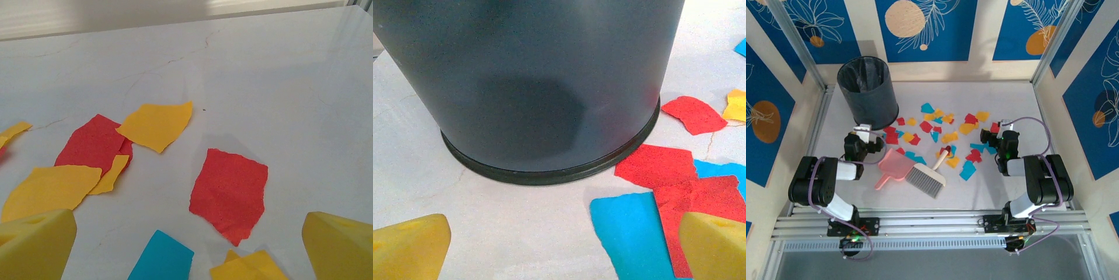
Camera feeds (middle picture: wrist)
Q: Of the two, the spot at [520, 9] and the blue scrap at [632, 230], which is closest to the camera?
[A] the blue scrap at [632, 230]
[B] the spot at [520, 9]
A: B
Q: Is the black bin at [548, 87] out past 8 inches from the camera?
[A] No
[B] Yes
A: A
Q: Of the spot at [629, 241] and the spot at [469, 81], is the latter farther from the camera?
[A] Yes
[B] No
A: B
Q: does the camera sit more than 2 inches from the spot at [548, 21]
[A] Yes
[B] No
A: A
Q: Range to the spot at [547, 243]?
[A] 5.9 inches
[B] 1.1 inches
[C] 3.4 inches
[D] 2.0 inches
A: A
